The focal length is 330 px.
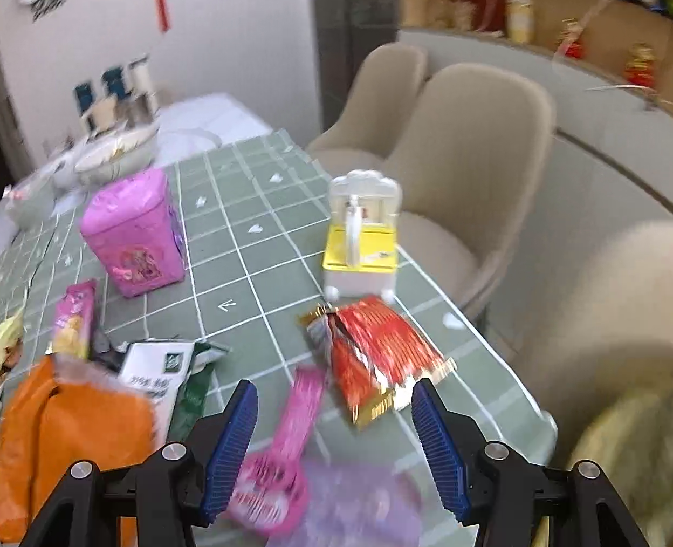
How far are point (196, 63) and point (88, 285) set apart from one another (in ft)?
5.868

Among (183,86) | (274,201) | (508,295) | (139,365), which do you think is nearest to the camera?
(139,365)

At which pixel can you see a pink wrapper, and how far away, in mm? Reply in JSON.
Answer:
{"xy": [280, 459], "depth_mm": 155}

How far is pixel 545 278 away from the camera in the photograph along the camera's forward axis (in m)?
0.850

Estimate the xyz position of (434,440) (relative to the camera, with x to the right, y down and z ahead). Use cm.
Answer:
(2.9, 4.9, 8.7)

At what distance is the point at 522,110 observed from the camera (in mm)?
571

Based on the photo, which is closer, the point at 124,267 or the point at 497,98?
the point at 124,267

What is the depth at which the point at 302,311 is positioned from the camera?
254 millimetres

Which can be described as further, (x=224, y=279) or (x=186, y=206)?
(x=186, y=206)

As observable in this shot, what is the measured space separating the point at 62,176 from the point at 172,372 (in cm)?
60.6

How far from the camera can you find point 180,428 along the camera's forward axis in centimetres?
17.0

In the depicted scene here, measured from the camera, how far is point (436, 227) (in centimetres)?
91.2

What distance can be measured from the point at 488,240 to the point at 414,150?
0.320 m

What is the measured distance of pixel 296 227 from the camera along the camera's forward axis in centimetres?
33.6

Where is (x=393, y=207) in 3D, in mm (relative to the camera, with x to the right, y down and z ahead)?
(47, -54, 267)

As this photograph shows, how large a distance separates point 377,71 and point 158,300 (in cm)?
114.2

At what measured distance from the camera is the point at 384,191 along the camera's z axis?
0.255 meters

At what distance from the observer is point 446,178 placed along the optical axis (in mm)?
823
